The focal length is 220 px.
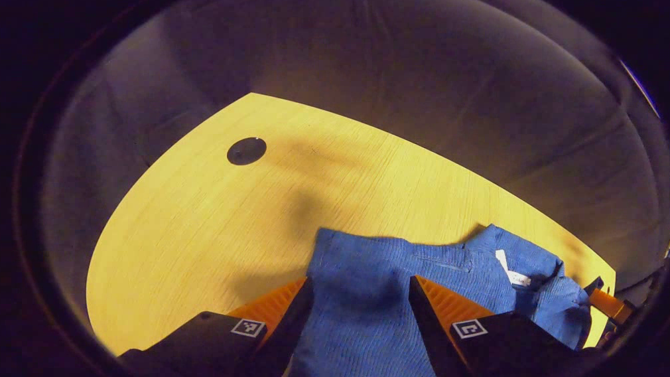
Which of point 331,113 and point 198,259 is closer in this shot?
point 198,259

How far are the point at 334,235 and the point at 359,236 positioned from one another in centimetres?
2.7

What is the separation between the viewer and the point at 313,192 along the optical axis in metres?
0.261

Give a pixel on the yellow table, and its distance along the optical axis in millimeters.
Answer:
(203, 229), 230 millimeters

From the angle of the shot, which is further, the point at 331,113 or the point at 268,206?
the point at 331,113

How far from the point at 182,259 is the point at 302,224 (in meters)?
0.173

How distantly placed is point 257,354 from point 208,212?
0.236m

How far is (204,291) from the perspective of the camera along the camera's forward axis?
186 mm

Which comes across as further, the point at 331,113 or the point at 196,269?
the point at 331,113

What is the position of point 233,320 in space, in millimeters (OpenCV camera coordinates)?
(-52, 69, 74)

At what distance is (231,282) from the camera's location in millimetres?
196

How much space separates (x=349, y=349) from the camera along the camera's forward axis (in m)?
0.137

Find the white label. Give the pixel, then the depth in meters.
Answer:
(513,278), 0.174 meters

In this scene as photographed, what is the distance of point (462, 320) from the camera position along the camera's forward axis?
0.228ft

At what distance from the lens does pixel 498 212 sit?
25.8 centimetres

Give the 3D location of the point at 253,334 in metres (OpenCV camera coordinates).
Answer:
(-0.037, 0.068, 0.065)

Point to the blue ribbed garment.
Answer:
[361, 356]

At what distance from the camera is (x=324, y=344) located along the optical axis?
14.1cm

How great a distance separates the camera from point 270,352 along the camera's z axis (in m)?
0.063
